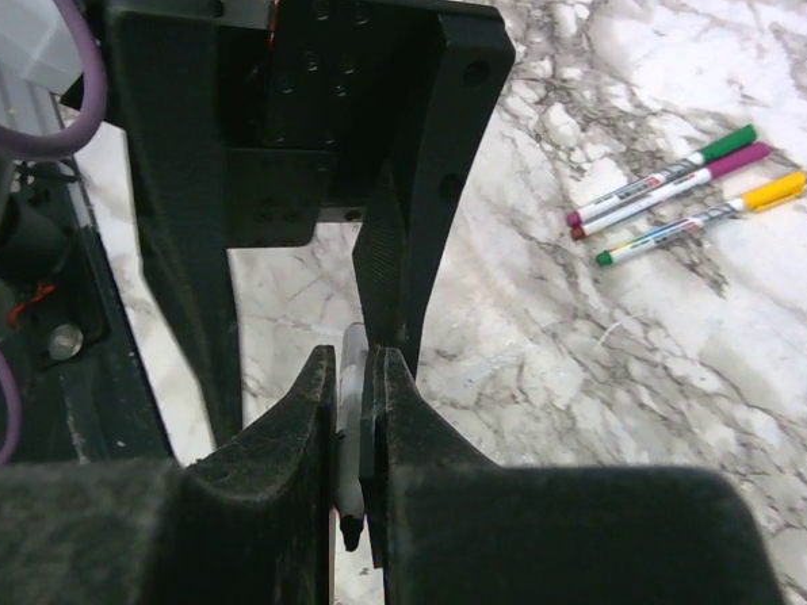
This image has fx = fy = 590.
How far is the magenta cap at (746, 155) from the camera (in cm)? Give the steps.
Actual size ≈ 4.1 cm
Edge pixels: (711, 170), (769, 146)
Size in the image = √((769 − 711)² + (170 − 146)²) = 63 px
Distance from the camera = focal length × actual size / size in the image = 590 × 4.1 / 63 = 38.4 cm
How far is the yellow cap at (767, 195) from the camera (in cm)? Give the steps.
Actual size ≈ 4.0 cm
Edge pixels: (747, 205), (806, 179)
Size in the image = √((806 − 747)² + (205 − 179)²) = 64 px
Distance from the camera = focal length × actual size / size in the image = 590 × 4.0 / 64 = 36.9 cm
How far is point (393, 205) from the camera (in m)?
0.174
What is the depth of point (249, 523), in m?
0.046
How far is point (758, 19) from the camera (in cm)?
43.5
